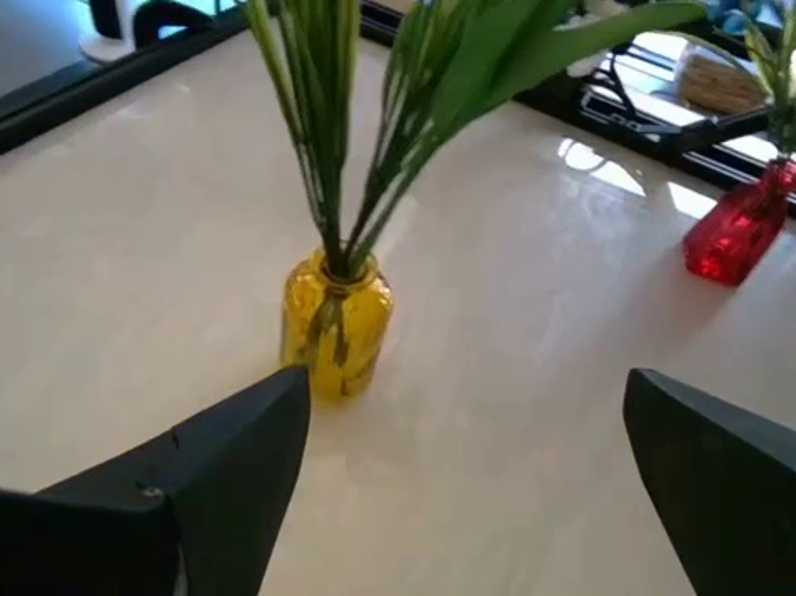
Please report the distance between the lens and the red vase at pixel 733,237. Answer in cm.
48.2
From the image, estimate how long the red vase at pixel 733,237 really is. Answer in cm.
12.7
Tell me how wide the red vase at pixel 733,237 is. Answer in cm.
5.8
Kindly provide the distance between the red vase at pixel 733,237 and the yellow vase at pixel 337,329. Answer in cm.
38.6
